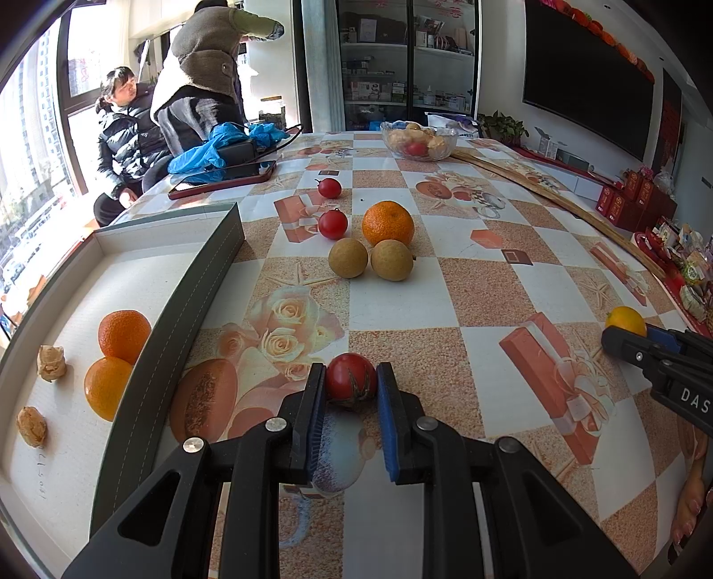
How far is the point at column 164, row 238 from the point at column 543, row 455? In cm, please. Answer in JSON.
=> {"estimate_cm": 32.6}
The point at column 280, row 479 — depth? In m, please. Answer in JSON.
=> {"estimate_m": 0.063}
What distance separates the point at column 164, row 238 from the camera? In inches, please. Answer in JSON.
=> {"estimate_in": 8.4}
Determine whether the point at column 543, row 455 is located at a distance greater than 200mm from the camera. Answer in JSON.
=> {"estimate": false}
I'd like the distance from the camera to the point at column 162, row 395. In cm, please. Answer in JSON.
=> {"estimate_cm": 10.6}
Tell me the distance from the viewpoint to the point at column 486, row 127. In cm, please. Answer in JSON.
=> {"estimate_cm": 154.9}
